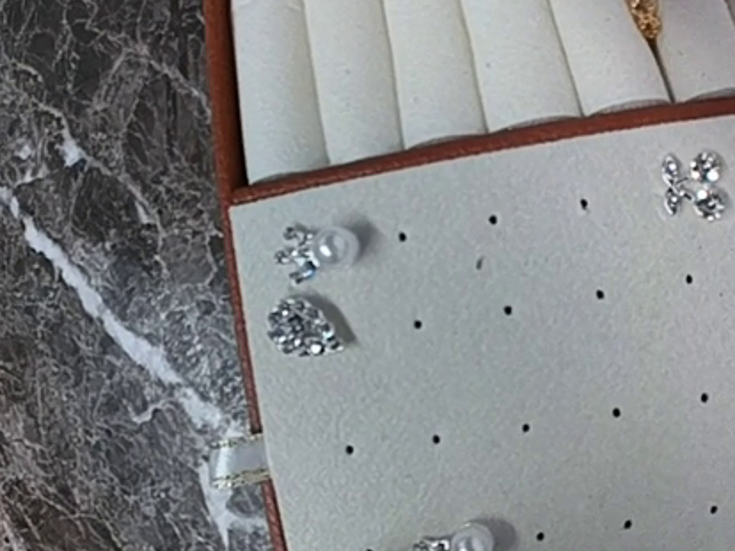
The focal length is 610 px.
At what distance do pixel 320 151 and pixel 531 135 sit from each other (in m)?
0.04

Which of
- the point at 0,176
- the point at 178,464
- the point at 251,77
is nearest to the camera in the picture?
the point at 251,77

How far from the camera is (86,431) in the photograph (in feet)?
0.47

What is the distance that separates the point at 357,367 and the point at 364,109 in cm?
4.3

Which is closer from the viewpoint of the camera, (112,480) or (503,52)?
(503,52)

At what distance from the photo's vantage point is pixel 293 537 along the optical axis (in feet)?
0.33

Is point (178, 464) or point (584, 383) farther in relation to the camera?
point (178, 464)

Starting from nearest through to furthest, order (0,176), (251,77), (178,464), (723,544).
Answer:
(723,544), (251,77), (178,464), (0,176)

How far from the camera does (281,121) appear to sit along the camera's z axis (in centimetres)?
10.6

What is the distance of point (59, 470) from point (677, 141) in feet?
0.53

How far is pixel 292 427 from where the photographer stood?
9.9cm

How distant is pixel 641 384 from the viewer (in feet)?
0.28

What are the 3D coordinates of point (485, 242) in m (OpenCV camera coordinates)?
(0.018, -0.005, 0.093)

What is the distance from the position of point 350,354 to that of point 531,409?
0.099 feet

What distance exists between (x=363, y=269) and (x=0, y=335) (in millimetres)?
119

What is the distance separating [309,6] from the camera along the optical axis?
0.11 metres

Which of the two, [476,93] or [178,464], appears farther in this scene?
[178,464]

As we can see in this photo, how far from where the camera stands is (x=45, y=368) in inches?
5.79

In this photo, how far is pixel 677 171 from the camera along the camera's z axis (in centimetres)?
8.5

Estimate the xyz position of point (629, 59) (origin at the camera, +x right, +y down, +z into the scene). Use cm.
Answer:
(4.2, -3.5, 8.8)

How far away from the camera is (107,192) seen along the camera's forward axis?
5.62 inches

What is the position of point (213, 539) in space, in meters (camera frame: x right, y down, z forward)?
(-0.037, 0.061, 0.130)
